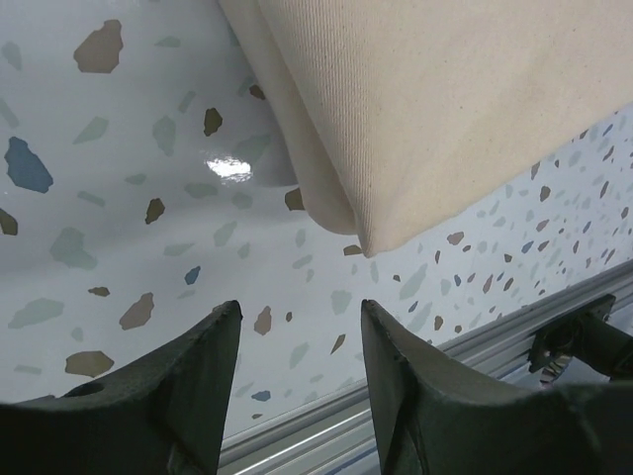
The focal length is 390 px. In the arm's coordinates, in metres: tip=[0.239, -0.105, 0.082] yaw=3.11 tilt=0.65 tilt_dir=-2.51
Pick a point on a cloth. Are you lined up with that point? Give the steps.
Cloth: pixel (411, 106)
Spot straight below the gripper: (235, 233)
Error right in the picture ≈ 0.035 m
Error up in the picture ≈ 0.071 m
Picture right, in the arm's axes = (cos(yaw), sin(yaw)) = (cos(3.11), sin(3.11)) = (-1.000, 0.032)
Picture up, in the arm's axes = (-sin(yaw), cos(yaw)) = (-0.032, -1.000)
Move = error right × picture right + error up × picture up = 0.035 × (-1.000, 0.032) + 0.071 × (-0.032, -1.000) = (-0.037, -0.070) m
Target = tip + move = (0.239, -0.105) + (-0.037, -0.070) = (0.202, -0.175) m
Distance to move = √((-0.037)² + (-0.070)²) = 0.079 m
Lined up (within 0.02 m)? 0.079 ≥ 0.02, so no
